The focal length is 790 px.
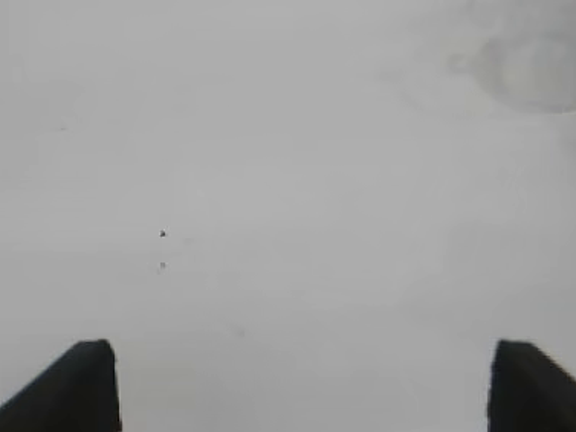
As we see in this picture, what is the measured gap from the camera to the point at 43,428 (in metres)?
0.093

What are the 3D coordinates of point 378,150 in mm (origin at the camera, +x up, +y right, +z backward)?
(37, 50, -439)

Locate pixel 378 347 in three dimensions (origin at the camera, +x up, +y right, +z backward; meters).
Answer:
(-0.062, 0.042, -0.369)

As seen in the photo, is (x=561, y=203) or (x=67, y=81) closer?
(x=561, y=203)

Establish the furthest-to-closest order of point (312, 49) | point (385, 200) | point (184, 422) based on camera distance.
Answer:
point (312, 49) > point (385, 200) > point (184, 422)

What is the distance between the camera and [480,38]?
1.585 ft

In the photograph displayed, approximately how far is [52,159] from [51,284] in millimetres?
85

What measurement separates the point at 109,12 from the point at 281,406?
29.9 cm

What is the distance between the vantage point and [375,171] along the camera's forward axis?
43.0cm

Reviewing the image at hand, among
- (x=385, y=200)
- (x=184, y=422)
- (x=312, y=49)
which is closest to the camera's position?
(x=184, y=422)

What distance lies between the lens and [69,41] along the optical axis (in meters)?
0.511

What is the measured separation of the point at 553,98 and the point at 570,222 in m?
0.087

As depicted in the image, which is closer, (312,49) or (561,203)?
(561,203)

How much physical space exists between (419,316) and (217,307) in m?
0.098

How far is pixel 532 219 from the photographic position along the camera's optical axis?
0.404 metres

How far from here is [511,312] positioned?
1.228 ft

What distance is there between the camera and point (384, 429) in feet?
1.136

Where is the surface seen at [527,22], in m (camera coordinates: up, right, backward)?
(0.120, 0.149, -0.488)

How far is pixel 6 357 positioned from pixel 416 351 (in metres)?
0.195

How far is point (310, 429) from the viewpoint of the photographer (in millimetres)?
349

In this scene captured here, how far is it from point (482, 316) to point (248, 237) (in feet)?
0.408

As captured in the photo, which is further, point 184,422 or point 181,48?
point 181,48

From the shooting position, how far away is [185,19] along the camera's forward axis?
514 mm
